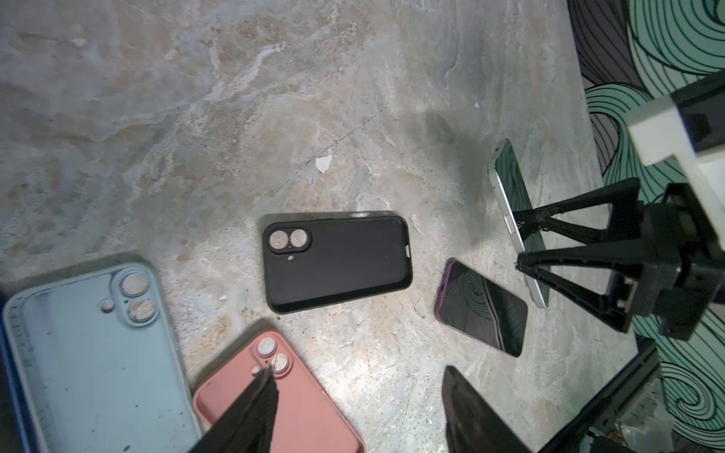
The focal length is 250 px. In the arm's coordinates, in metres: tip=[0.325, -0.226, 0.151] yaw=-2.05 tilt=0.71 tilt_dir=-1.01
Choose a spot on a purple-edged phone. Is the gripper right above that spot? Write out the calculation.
Purple-edged phone: pixel (482, 310)
Where the gripper would land: (288, 316)
Error right in the picture: about 0.234 m
Error up in the picture: about -0.010 m, ignoring height (the point only appears above the landing spot because of the viewpoint)
Picture right, in the arm's axes = (cos(yaw), sin(yaw)) = (cos(-2.05), sin(-2.05)) = (-0.461, -0.887)
Picture up, in the arm's axes = (-sin(yaw), cos(yaw)) = (0.887, -0.461)
Move = error right * picture right + error up * picture up = 0.234 * (-0.461, -0.887) + (-0.010) * (0.887, -0.461) = (-0.117, -0.203) m
Goal = tip + move = (0.325, -0.226) + (-0.117, -0.203) = (0.208, -0.429) m
Length of the move = sqrt((-0.117)^2 + (-0.203)^2) = 0.234 m
Lined up (within 0.02 m)? 0.234 >= 0.02, so no
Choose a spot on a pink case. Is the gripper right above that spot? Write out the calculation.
Pink case: pixel (306, 408)
Where the gripper would land: (288, 316)
Error right in the picture: about 0.019 m
Error up in the picture: about -0.075 m
Picture right, in the arm's axes = (cos(yaw), sin(yaw)) = (cos(-2.05), sin(-2.05)) = (-0.461, -0.887)
Picture up, in the arm's axes = (-sin(yaw), cos(yaw)) = (0.887, -0.461)
Move = error right * picture right + error up * picture up = 0.019 * (-0.461, -0.887) + (-0.075) * (0.887, -0.461) = (-0.075, 0.018) m
Goal = tip + move = (0.325, -0.226) + (-0.075, 0.018) = (0.250, -0.208) m
Length of the move = sqrt((-0.075)^2 + 0.018^2) = 0.077 m
Lined up (within 0.02 m)? 0.077 >= 0.02, so no
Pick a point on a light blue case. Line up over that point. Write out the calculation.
Light blue case: pixel (99, 361)
Where the gripper would land: (288, 316)
Error right in the picture: about -0.124 m
Error up in the picture: about -0.018 m
Picture right, in the arm's axes = (cos(yaw), sin(yaw)) = (cos(-2.05), sin(-2.05)) = (-0.461, -0.887)
Picture up, in the arm's axes = (-sin(yaw), cos(yaw)) = (0.887, -0.461)
Move = error right * picture right + error up * picture up = -0.124 * (-0.461, -0.887) + (-0.018) * (0.887, -0.461) = (0.041, 0.118) m
Goal = tip + move = (0.325, -0.226) + (0.041, 0.118) = (0.366, -0.108) m
Length of the move = sqrt(0.041^2 + 0.118^2) = 0.125 m
Lined up to begin with (within 0.02 m)? 0.125 >= 0.02, so no
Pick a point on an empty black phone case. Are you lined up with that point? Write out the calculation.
Empty black phone case: pixel (337, 263)
Where the gripper would land: (288, 316)
Error right in the picture: about 0.045 m
Error up in the picture: about 0.044 m
Picture right, in the arm's axes = (cos(yaw), sin(yaw)) = (cos(-2.05), sin(-2.05)) = (-0.461, -0.887)
Picture up, in the arm's axes = (-sin(yaw), cos(yaw)) = (0.887, -0.461)
Move = error right * picture right + error up * picture up = 0.045 * (-0.461, -0.887) + 0.044 * (0.887, -0.461) = (0.018, -0.060) m
Goal = tip + move = (0.325, -0.226) + (0.018, -0.060) = (0.343, -0.286) m
Length of the move = sqrt(0.018^2 + (-0.060)^2) = 0.063 m
Lined up (within 0.02 m)? 0.063 >= 0.02, so no
